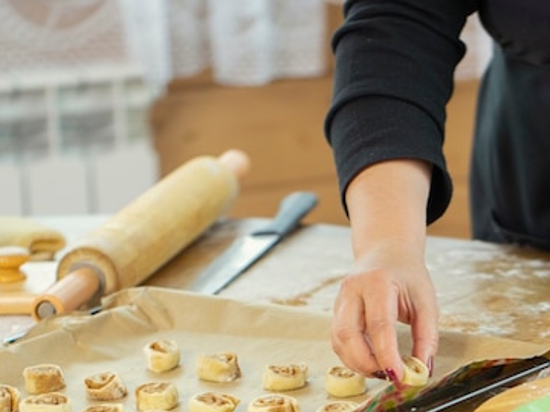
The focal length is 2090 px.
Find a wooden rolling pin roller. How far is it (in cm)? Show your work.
Pixel: (145, 232)
Edge pixels: (34, 316), (248, 157)
Size in pixels = √((248 - 34)² + (316 - 157)²) = 267 px
True size ≈ 23.1 cm
Distance = focal length × true size / size in pixels = 2090 × 23.1 / 267 = 180.8 cm
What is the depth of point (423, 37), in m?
1.648
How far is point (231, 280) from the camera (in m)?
1.789
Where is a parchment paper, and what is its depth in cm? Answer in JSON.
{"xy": [126, 354], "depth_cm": 157.0}
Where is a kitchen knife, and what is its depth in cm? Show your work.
Pixel: (254, 244)
Edge pixels: (191, 290), (313, 194)
Size in pixels = √((313 - 191)² + (290 - 194)²) = 155 px
True size ≈ 14.1 cm
Distance = focal length × true size / size in pixels = 2090 × 14.1 / 155 = 190.1 cm
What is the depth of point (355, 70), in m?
1.618
